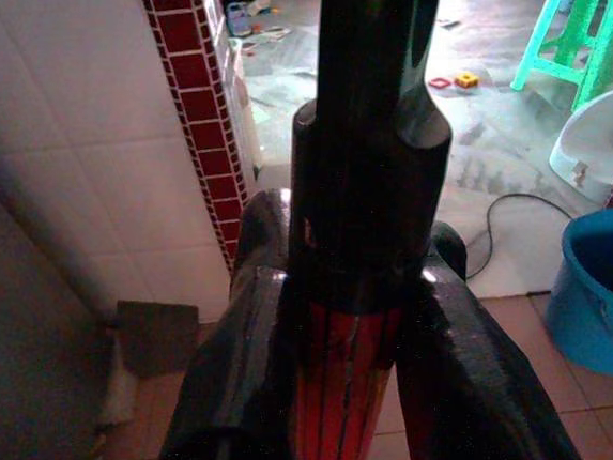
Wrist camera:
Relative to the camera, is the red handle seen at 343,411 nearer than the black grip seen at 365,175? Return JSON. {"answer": false}
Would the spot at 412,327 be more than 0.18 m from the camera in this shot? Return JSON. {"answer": false}
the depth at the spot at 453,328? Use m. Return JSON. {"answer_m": 0.064}
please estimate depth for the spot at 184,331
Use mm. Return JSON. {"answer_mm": 933}
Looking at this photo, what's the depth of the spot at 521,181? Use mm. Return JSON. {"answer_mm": 1214}
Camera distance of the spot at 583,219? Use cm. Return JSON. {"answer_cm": 82.8}
